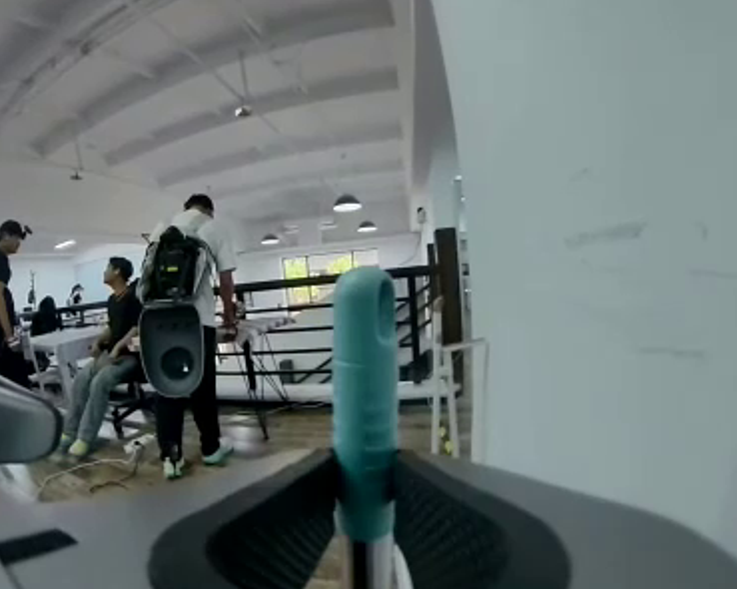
Seen from the camera, the spot at pixel 384,134 lies further off than the spot at pixel 342,400 by about 4.80 m.
The distance between the camera and the spot at pixel 356,52 comes out to 2.91 m.
The picture puts the spot at pixel 412,280 at a depth of 2.12 m.
The mop at 366,444 lies at a distance from the spot at pixel 384,134 of about 5.59 m.
Given the mop at 366,444 and the spot at pixel 486,232, the farther one from the lens is the spot at pixel 486,232.
The distance between the lens and the spot at pixel 374,58 is 3.05 m.
The spot at pixel 188,138 sits 4.03 m from the camera.
